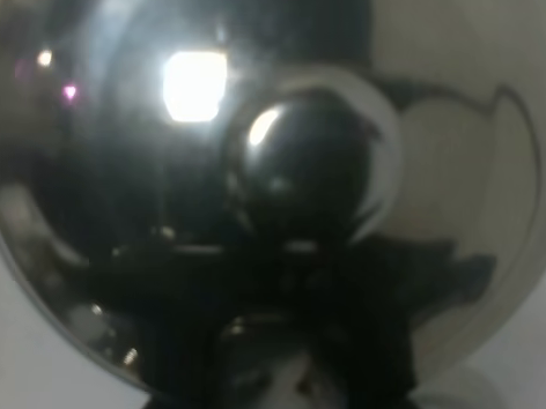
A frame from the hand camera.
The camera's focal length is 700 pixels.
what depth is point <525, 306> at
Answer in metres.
0.295 metres
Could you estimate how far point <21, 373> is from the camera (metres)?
0.249 metres
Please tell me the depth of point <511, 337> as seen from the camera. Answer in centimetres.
29.8 centimetres
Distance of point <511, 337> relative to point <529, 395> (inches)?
1.2 inches
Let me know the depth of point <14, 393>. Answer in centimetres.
25.1 centimetres
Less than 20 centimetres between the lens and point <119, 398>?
No
